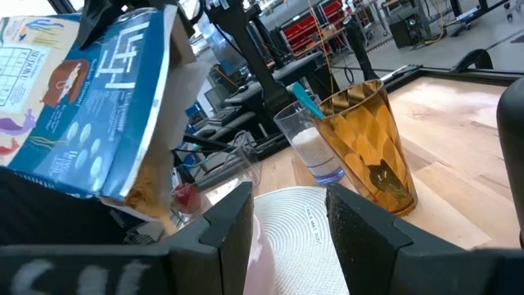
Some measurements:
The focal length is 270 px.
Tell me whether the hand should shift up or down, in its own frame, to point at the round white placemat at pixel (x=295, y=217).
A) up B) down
B
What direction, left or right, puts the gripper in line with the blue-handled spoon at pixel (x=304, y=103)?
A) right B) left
A
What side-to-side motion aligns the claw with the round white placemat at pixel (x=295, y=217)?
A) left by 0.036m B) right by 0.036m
B
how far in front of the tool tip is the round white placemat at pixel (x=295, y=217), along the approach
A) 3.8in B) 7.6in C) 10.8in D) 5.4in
C
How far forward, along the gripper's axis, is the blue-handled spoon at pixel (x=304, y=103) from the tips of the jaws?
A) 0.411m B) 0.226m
B
